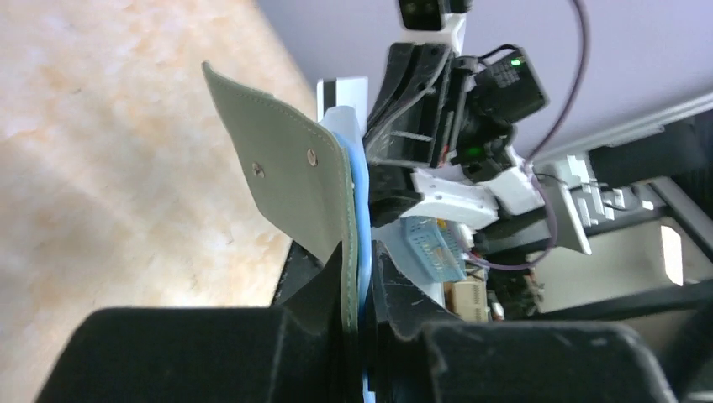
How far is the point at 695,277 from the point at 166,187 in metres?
4.857

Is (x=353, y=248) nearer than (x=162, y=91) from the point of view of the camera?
Yes

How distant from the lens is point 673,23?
2.046 feet

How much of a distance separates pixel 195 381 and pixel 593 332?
3.7 centimetres

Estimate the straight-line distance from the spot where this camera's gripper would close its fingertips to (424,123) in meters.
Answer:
0.178

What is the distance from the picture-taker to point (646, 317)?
11.652 feet

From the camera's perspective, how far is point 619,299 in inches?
147.63

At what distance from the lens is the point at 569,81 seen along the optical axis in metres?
0.704

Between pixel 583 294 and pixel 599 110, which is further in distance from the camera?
pixel 583 294

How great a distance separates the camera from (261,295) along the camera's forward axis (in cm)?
38.7

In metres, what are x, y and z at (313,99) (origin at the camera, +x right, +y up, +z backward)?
(-0.091, 0.189, -0.673)

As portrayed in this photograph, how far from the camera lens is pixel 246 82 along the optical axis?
1.611 feet

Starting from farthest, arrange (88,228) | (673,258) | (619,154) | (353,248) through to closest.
(673,258) → (619,154) → (88,228) → (353,248)

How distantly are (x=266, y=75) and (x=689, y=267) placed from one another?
15.497 feet

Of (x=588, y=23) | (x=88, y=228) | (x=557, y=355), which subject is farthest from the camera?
(x=588, y=23)

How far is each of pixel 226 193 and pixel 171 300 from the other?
0.131 meters

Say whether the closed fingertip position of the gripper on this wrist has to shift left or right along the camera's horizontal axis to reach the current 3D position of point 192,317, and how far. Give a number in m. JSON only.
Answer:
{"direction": "left", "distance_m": 0.016}

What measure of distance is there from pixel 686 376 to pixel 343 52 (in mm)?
754

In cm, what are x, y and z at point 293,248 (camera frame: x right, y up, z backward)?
(-8.7, -6.0, -46.3)

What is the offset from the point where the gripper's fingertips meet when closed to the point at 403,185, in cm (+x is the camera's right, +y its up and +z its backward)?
(5.4, 4.0, -33.4)

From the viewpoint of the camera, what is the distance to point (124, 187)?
0.937ft

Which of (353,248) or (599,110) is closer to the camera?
(353,248)

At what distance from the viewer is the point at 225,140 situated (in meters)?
0.414

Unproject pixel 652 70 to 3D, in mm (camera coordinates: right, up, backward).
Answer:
(549, 249, -678)

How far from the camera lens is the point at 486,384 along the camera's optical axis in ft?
0.114

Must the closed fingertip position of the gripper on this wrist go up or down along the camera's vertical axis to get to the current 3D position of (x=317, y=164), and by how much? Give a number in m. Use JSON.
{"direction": "up", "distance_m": 0.033}

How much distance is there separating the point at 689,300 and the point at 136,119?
15.547 ft
